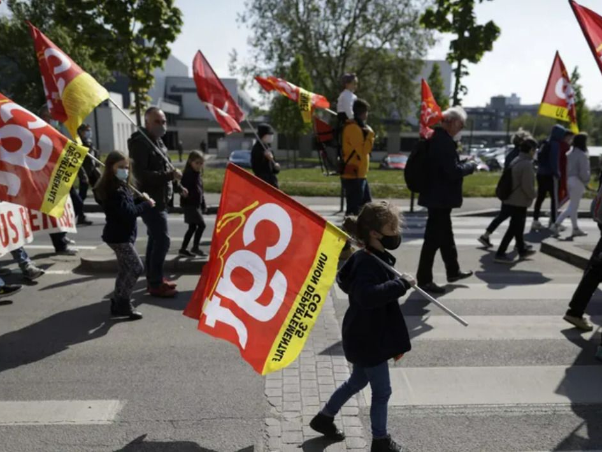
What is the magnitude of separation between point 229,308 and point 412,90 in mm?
39364

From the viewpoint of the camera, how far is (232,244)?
3.36 m

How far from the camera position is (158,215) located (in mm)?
5994

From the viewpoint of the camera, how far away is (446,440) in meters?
3.44

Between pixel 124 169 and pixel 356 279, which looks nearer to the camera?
pixel 356 279

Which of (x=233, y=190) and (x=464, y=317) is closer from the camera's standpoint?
(x=233, y=190)

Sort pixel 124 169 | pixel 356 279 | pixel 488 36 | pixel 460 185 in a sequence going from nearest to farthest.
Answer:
pixel 356 279 < pixel 124 169 < pixel 460 185 < pixel 488 36

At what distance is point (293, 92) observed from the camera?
9472mm

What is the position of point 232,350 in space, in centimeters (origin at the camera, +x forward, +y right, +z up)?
(483, -58, -105)

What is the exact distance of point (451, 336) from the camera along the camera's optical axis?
5.18 m

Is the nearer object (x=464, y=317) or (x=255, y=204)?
(x=255, y=204)

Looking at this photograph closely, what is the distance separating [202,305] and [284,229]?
0.73 m

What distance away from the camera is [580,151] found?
9484mm

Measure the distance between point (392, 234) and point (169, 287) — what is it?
3.83 meters

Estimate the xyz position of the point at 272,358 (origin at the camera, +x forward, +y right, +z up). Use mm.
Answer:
(3264, -162, -756)

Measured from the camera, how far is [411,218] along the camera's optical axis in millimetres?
12762

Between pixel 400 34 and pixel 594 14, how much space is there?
115ft

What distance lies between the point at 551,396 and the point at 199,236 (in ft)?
17.4

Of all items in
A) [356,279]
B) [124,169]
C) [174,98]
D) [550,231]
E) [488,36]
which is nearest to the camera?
[356,279]

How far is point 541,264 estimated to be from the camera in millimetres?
8053

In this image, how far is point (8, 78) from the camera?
40922 millimetres

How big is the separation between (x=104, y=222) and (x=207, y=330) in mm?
8795

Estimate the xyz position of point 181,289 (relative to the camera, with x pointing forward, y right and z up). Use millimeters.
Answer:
(6781, -1401, -751)
